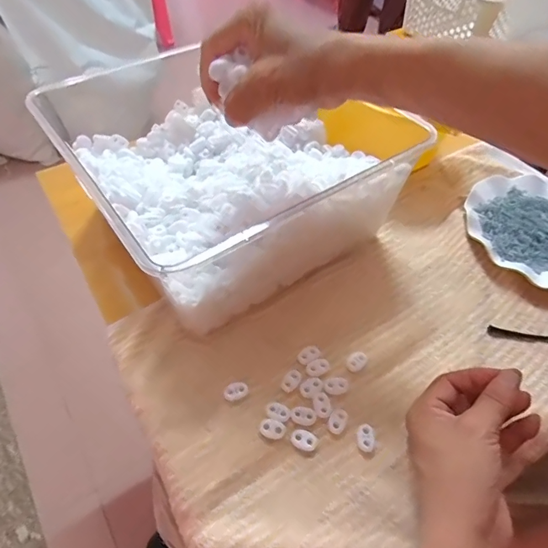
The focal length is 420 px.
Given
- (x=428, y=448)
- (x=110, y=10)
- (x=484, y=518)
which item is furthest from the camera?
(x=110, y=10)

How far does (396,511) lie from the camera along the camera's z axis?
1.060 ft

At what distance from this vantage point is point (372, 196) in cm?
40.1

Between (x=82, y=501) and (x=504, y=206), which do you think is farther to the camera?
(x=82, y=501)

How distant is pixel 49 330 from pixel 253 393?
28.07 inches

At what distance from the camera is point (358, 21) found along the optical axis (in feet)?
6.518

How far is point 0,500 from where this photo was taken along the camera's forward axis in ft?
2.522

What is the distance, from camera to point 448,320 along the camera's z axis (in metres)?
0.450

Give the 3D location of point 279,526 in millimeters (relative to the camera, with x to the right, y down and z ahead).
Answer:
(4, 190, 316)

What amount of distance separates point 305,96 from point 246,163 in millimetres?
139

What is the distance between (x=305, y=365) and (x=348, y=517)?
12.8cm

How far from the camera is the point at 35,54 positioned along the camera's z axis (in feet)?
3.964

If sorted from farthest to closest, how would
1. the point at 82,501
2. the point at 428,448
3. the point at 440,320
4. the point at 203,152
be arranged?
the point at 82,501 > the point at 203,152 > the point at 440,320 > the point at 428,448

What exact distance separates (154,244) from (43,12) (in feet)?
3.634

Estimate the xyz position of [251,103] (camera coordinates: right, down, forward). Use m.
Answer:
(-0.017, -0.127, 0.312)

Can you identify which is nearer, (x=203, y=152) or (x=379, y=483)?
(x=379, y=483)

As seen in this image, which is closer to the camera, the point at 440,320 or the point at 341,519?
the point at 341,519

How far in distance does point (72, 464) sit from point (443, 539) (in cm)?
75.5

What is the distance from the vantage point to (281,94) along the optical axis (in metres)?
0.307

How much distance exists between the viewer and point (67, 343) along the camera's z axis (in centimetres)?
90.5

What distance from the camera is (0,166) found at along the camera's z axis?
1.357 meters

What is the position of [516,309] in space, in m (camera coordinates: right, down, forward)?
(0.257, 0.037, 0.445)

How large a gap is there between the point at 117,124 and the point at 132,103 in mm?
86
